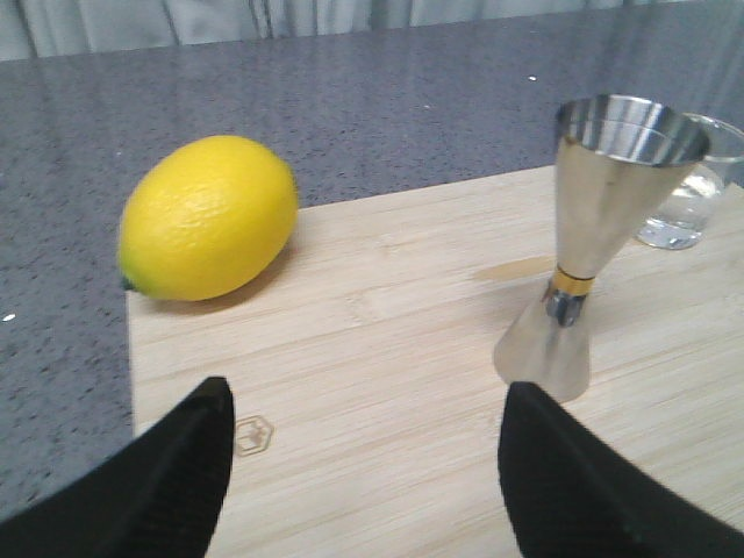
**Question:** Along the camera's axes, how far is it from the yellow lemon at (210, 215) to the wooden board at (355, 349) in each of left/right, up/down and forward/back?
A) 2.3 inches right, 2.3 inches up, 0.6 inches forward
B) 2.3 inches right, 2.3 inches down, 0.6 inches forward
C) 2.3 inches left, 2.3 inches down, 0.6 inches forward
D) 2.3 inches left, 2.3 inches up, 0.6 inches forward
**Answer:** B) 2.3 inches right, 2.3 inches down, 0.6 inches forward

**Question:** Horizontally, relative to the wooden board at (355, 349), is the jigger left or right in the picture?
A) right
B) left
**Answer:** A) right

